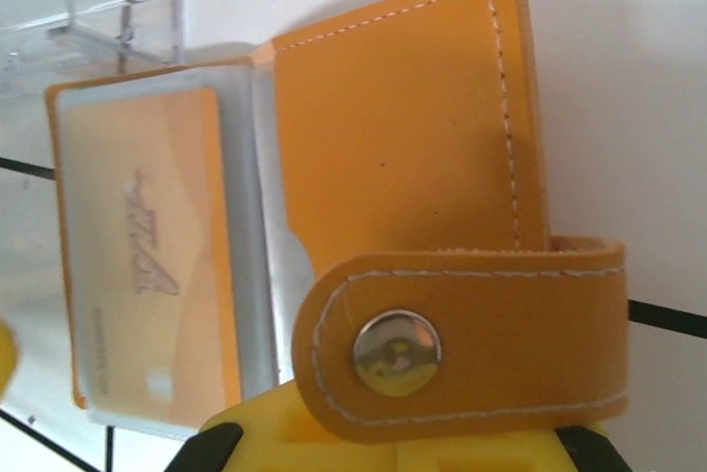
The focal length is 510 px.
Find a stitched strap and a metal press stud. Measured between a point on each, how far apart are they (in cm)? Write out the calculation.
Stitched strap: pixel (529, 325), depth ≈ 6.0 cm
Metal press stud: pixel (395, 352), depth ≈ 5.7 cm
Gap in the image plane ≈ 1.6 cm
Depth gap = 6.0 - 5.7 = 0.3 cm
Total distance = √(gap in the image plane² + depth gap²) = √(1.6² + 0.3²) = 1.6 cm
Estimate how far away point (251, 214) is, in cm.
12.1
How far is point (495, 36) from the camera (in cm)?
8.0
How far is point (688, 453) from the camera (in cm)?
9.2
